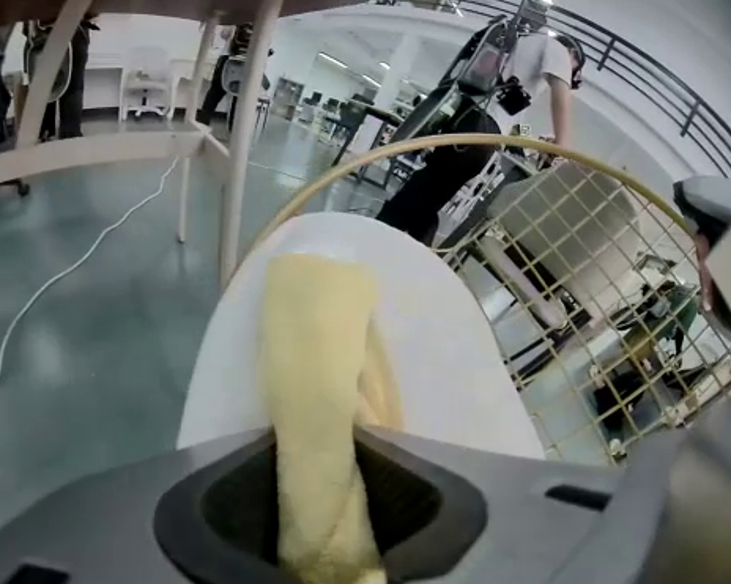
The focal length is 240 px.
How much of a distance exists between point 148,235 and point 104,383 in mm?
597

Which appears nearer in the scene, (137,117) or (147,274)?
(147,274)

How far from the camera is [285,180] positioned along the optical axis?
168.6 cm

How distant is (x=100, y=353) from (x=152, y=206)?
0.759 metres

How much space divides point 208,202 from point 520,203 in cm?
127.1

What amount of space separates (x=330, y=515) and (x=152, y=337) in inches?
25.21

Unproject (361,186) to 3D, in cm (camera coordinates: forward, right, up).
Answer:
(248.5, -1.7, 114.0)

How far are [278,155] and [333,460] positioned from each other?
267.7 centimetres

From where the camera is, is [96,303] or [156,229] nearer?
[96,303]

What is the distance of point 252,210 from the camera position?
1156 millimetres

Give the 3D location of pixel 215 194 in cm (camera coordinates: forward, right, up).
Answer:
(106.0, -77.7, 54.4)

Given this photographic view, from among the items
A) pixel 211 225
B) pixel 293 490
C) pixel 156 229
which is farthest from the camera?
pixel 211 225

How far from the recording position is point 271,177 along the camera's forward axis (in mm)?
1629

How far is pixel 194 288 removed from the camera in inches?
24.01

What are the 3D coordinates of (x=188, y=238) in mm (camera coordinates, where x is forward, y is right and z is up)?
(742, -667, 221)

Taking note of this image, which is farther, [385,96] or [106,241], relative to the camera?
[385,96]

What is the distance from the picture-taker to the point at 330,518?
0.067 m

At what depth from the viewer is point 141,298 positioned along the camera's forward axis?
0.486 m

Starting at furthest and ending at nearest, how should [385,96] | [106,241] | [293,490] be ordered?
[385,96] → [106,241] → [293,490]

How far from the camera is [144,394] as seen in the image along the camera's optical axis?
0.347m

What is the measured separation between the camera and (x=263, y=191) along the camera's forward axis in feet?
4.548

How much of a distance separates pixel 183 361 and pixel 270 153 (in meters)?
2.334

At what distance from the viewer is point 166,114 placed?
1.847 meters
